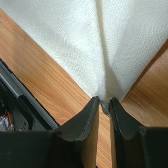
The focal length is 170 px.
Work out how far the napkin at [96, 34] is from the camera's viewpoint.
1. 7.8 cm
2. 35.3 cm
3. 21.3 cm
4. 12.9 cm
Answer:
4. 12.9 cm
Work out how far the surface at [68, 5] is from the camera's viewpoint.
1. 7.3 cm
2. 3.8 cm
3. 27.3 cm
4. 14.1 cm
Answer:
4. 14.1 cm
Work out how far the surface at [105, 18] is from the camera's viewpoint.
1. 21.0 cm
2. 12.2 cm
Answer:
2. 12.2 cm
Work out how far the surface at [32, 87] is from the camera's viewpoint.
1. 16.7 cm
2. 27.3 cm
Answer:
2. 27.3 cm
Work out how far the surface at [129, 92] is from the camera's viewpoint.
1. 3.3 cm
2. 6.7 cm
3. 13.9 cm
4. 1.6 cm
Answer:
3. 13.9 cm
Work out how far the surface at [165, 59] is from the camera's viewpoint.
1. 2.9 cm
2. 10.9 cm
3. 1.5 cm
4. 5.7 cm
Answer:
2. 10.9 cm
